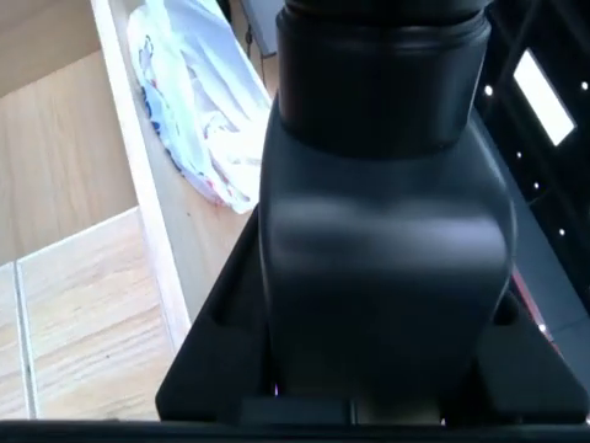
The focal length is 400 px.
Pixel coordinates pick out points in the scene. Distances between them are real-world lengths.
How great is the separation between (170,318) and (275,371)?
0.891 feet

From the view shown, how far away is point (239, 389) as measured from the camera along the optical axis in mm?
70

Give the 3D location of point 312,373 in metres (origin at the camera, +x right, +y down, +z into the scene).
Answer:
(0.003, 0.027, 0.072)

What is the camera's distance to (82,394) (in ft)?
1.11

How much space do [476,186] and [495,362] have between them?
0.04m

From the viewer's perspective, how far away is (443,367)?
2.76 inches

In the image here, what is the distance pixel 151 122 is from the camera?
1.372 ft

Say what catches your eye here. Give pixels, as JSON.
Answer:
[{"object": "bag", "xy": [194, 105]}]

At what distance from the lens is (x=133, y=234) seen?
36.0 cm

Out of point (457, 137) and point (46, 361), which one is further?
point (46, 361)

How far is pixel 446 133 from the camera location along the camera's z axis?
0.202 feet

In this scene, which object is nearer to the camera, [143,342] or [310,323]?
[310,323]

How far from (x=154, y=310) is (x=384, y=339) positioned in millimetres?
303

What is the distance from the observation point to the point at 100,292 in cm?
35.7

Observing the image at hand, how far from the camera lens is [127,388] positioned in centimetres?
32.6

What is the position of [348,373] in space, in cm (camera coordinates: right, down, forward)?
(1.0, 2.7, 7.2)

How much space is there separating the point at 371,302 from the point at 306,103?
31mm

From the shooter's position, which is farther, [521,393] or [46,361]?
[46,361]
